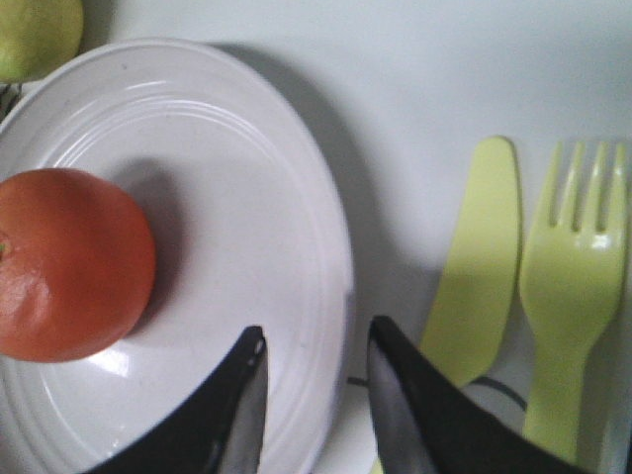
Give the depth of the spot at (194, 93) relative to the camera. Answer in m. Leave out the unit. 0.20
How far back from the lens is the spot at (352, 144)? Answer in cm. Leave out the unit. 17
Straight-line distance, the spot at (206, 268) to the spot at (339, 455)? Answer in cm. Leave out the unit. 8
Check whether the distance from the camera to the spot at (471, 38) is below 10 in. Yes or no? yes
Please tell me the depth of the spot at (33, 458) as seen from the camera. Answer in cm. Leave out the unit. 21
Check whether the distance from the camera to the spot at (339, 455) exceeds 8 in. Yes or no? no
